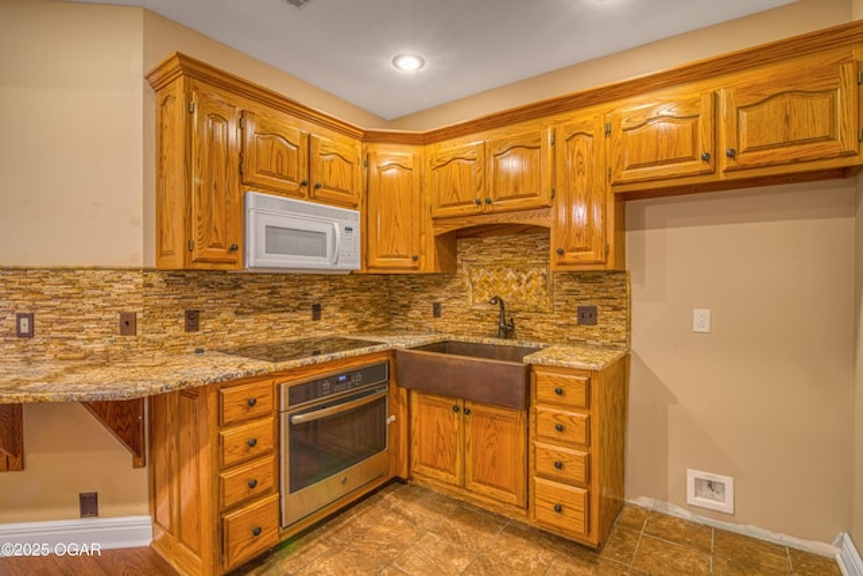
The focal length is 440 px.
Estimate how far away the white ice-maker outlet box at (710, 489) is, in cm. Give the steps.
Edge pixels: (685, 492), (734, 492)
True size ≈ 24.9 cm
Apparent size = 734 − 685 = 49 px
Depth = focal length × true size / apparent size = 440 × 24.9 / 49 = 223.6 cm
